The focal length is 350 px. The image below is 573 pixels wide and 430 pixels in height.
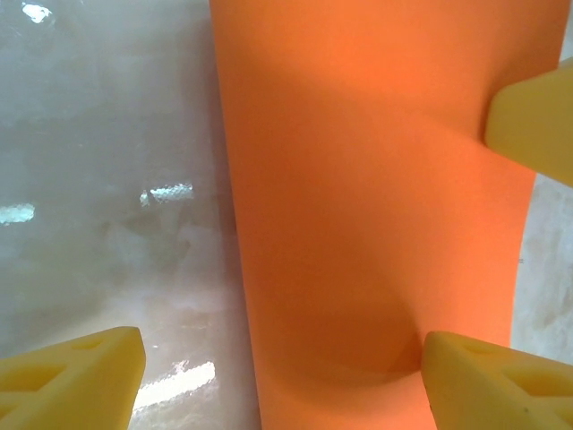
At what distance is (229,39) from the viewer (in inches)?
3.20

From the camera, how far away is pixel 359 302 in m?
0.093

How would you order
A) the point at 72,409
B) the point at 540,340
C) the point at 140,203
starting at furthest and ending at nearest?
1. the point at 540,340
2. the point at 140,203
3. the point at 72,409

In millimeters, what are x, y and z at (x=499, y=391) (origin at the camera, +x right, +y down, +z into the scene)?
(40, 31, 63)

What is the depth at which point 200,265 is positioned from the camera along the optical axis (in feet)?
0.390

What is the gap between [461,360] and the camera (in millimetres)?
75

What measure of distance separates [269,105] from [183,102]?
0.042 meters

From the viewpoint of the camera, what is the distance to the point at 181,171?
0.113 meters

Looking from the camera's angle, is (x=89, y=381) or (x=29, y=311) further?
(x=29, y=311)

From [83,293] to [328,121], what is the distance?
8.5 cm

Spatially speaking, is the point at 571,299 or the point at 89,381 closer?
the point at 89,381

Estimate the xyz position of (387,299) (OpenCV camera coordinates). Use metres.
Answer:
(0.028, 0.022, 0.094)

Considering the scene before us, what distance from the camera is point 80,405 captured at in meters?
0.067

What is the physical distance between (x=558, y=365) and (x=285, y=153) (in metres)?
0.073

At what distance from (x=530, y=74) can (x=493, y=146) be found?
2.0 cm

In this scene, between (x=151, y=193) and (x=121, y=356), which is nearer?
(x=121, y=356)

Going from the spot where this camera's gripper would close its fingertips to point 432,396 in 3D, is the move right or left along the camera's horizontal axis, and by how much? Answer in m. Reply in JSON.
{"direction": "right", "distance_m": 0.038}

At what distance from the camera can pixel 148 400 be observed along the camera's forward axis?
0.377ft

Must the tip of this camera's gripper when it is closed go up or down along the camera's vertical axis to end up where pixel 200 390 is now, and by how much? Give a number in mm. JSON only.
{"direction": "down", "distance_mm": 26}

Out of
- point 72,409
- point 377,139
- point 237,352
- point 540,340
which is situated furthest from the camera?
point 540,340

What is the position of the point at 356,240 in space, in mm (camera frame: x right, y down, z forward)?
(19, 6, 89)

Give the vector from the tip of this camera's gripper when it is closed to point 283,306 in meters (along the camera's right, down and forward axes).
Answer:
(0.000, -0.011, 0.001)

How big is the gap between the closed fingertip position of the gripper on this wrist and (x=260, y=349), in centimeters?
1.4

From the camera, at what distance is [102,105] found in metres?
0.100

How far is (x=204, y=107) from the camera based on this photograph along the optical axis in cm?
11.4

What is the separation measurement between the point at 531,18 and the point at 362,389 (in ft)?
0.339
